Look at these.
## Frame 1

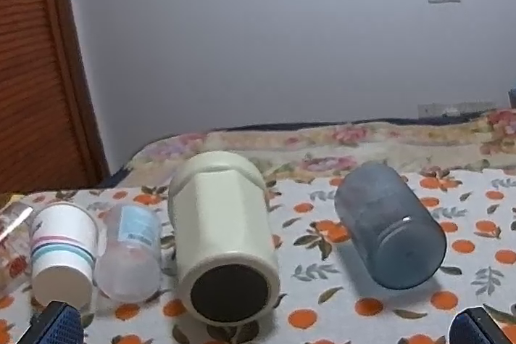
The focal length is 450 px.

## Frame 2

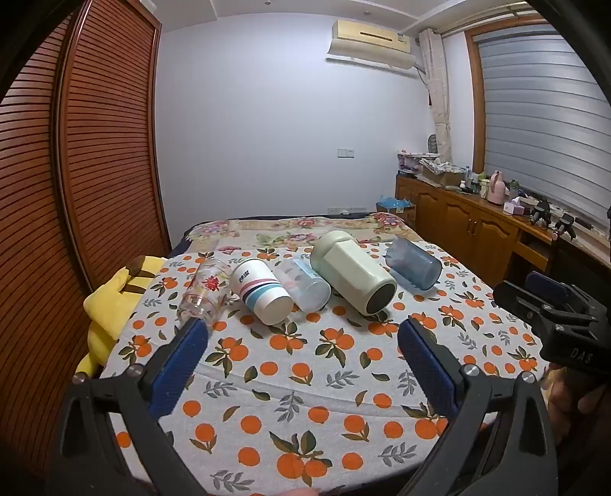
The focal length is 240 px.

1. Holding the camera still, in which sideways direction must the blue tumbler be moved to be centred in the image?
Left.
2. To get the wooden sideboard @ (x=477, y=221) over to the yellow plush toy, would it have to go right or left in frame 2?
Left.
